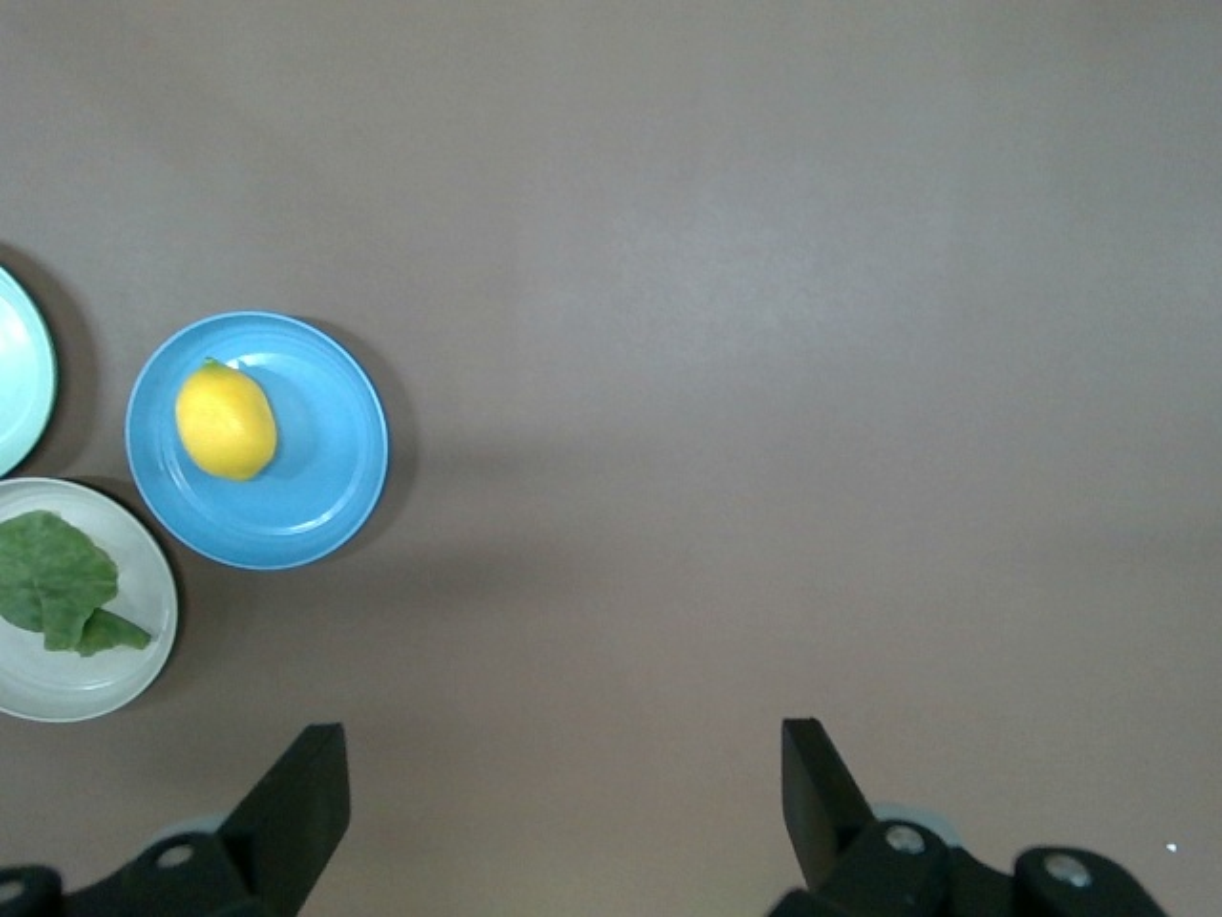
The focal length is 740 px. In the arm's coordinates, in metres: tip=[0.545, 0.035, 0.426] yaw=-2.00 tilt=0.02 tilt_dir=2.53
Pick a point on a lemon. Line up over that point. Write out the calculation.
Lemon: pixel (222, 411)
Where the gripper would land: (598, 464)
Error right in the image ≈ -0.261 m
Error up in the image ≈ 0.050 m
Image right, in the arm's axes = (cos(yaw), sin(yaw)) = (cos(-2.00), sin(-2.00)) = (-0.416, -0.909)
Image up, in the arm's axes = (-sin(yaw), cos(yaw)) = (0.909, -0.416)
Move = error right × image right + error up × image up = -0.261 × (-0.416, -0.909) + 0.050 × (0.909, -0.416) = (0.154, 0.216) m
New position = tip + move = (0.545, 0.035) + (0.154, 0.216) = (0.699, 0.251) m
Length of the move = √(0.154² + 0.216²) = 0.265 m
Already lined up (within 0.02 m)? 0.265 ≥ 0.02, so no
